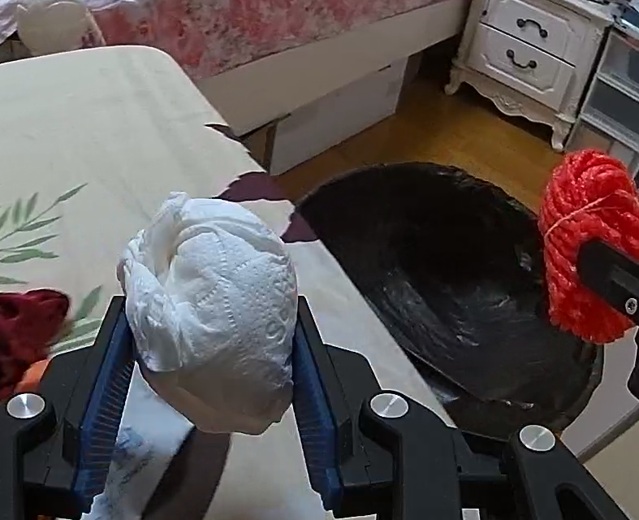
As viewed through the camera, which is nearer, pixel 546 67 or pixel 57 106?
pixel 57 106

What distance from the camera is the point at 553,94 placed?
1650mm

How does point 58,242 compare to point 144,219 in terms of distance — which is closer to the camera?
point 58,242

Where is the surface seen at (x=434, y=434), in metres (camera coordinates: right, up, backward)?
(0.019, -0.028, -0.076)

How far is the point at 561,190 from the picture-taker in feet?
0.616

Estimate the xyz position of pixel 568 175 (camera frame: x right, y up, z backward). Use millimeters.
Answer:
(104, 30, -187)

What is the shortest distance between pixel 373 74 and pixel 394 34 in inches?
5.47

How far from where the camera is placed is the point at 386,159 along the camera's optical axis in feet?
4.898

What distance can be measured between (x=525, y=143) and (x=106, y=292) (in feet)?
6.000

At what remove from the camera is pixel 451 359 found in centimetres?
41.5

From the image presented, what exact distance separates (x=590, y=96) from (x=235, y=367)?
1.936 meters

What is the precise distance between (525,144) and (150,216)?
5.854 feet

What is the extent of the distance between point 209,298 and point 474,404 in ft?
1.035

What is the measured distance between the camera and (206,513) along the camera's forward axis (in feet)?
0.515

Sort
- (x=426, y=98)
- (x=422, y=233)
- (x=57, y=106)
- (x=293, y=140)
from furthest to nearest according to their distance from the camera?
(x=426, y=98), (x=293, y=140), (x=422, y=233), (x=57, y=106)

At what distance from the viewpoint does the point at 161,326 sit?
9.7 cm

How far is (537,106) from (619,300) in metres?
1.831

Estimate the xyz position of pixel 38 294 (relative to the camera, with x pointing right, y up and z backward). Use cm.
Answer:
(-11.3, -1.7, -18.2)

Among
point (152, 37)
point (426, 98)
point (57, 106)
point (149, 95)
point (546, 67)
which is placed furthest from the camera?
point (426, 98)

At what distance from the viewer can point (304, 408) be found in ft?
0.312

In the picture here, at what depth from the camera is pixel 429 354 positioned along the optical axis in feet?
1.371

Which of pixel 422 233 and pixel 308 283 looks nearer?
pixel 308 283

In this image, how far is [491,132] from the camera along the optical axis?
1753 mm
